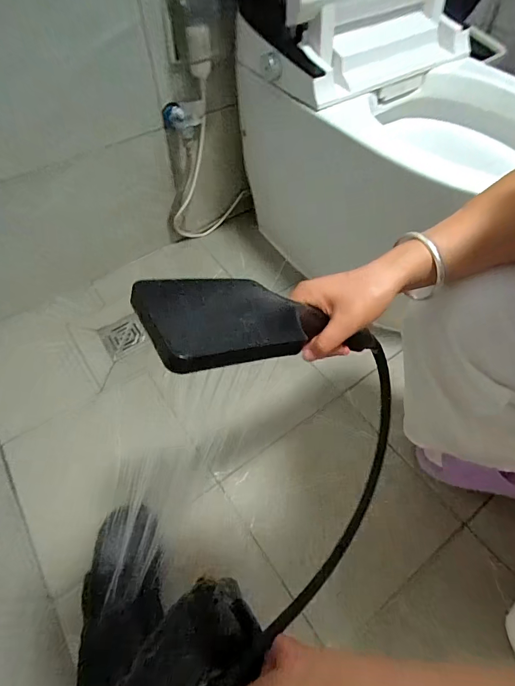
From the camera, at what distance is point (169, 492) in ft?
2.183

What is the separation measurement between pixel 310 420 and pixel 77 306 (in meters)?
0.627

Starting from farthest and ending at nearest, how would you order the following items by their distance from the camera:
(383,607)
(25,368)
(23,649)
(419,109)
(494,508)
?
1. (25,368)
2. (419,109)
3. (494,508)
4. (383,607)
5. (23,649)

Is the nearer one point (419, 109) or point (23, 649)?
point (23, 649)

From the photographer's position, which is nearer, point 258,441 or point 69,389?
point 258,441

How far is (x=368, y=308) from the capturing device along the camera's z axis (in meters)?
0.311

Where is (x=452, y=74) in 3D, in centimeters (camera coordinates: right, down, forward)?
(39.4, -54.2, 75.0)

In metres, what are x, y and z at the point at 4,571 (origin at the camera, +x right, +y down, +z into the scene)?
(-0.368, 0.333, 0.541)

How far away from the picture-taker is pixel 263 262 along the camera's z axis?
104.1cm

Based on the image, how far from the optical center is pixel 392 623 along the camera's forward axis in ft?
1.851

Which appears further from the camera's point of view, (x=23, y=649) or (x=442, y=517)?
(x=442, y=517)

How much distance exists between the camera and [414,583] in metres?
0.601

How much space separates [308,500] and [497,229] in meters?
0.519

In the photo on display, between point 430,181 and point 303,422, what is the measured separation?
2.194 ft

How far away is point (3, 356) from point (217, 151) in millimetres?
703

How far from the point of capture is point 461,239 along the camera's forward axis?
335 mm

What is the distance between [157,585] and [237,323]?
512mm

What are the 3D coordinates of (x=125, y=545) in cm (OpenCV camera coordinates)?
(-21.0, 32.3, 59.1)

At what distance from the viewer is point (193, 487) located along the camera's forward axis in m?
0.673

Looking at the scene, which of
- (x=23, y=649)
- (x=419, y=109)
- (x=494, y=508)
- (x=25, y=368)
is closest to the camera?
(x=23, y=649)

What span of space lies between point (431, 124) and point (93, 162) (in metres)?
0.739

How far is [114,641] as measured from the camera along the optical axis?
495mm

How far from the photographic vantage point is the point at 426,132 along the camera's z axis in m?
0.801
